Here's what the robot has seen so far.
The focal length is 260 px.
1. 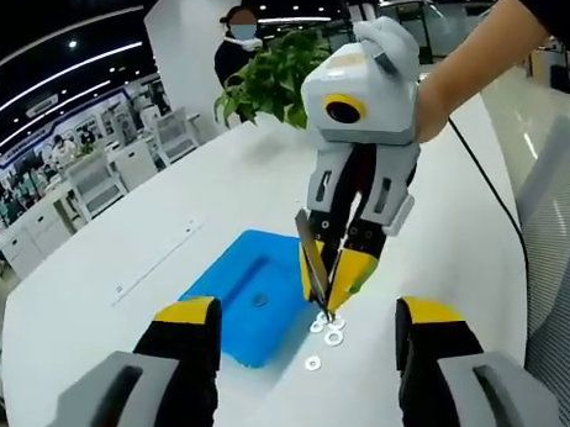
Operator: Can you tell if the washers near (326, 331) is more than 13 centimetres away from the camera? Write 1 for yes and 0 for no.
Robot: 1
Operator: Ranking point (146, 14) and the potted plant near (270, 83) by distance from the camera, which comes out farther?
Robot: Point (146, 14).
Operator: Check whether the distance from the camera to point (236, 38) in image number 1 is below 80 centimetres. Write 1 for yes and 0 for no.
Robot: 0
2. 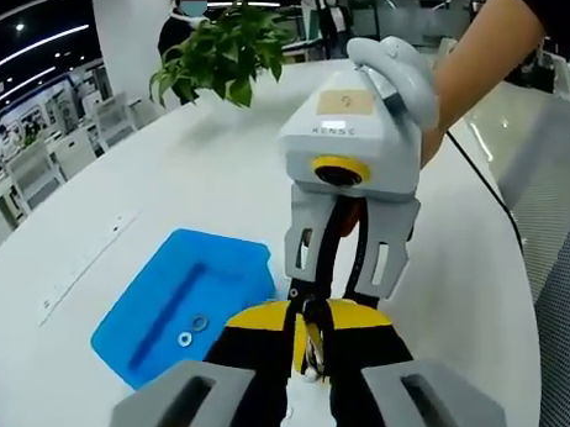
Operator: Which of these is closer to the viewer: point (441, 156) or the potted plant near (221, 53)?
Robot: Point (441, 156).
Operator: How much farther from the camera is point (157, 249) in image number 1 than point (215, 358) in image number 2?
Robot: 45 centimetres.
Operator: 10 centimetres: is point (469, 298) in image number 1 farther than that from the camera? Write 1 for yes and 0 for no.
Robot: 1
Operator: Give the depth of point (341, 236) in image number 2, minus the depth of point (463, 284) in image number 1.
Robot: -5 centimetres.
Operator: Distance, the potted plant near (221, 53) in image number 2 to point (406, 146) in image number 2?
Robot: 56 centimetres.
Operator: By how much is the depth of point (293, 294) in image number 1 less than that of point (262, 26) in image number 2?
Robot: 23 centimetres.
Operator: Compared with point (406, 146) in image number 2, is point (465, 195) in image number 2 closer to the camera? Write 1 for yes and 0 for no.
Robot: 0
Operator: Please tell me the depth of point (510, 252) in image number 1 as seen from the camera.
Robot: 24 centimetres.
